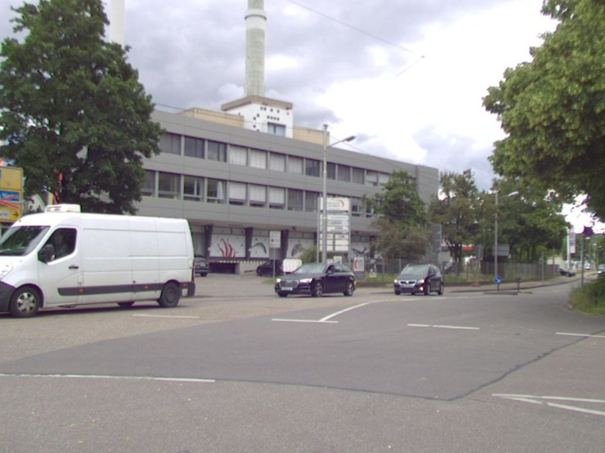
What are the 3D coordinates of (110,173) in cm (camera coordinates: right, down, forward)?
(-712, -191, 2408)

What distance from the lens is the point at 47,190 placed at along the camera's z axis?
93.0ft

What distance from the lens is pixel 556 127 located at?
54.3 ft

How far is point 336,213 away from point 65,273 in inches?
1097

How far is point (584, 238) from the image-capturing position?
1027 inches

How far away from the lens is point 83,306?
1524 cm

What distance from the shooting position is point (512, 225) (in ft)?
242

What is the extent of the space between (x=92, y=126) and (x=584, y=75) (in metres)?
16.4

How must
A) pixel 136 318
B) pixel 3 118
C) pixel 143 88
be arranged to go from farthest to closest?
pixel 143 88, pixel 3 118, pixel 136 318

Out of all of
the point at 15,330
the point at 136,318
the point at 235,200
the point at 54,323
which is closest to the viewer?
the point at 15,330

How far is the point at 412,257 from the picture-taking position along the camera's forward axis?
158 feet

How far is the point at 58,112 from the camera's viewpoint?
2463 centimetres

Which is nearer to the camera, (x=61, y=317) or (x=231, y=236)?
(x=61, y=317)

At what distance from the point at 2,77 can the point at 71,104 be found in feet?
9.31

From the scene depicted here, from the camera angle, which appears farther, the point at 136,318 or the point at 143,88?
the point at 143,88

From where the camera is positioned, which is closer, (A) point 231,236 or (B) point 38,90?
(B) point 38,90

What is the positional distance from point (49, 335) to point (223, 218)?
44.6 meters

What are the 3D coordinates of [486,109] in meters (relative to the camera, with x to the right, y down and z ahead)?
(7.96, -4.94, 28.87)

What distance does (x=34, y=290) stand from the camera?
46.6 ft

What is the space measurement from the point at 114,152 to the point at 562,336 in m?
17.1

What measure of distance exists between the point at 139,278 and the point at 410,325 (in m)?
6.86

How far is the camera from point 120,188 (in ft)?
88.7

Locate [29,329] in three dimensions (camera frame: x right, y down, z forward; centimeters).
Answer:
(-496, 182, 1180)
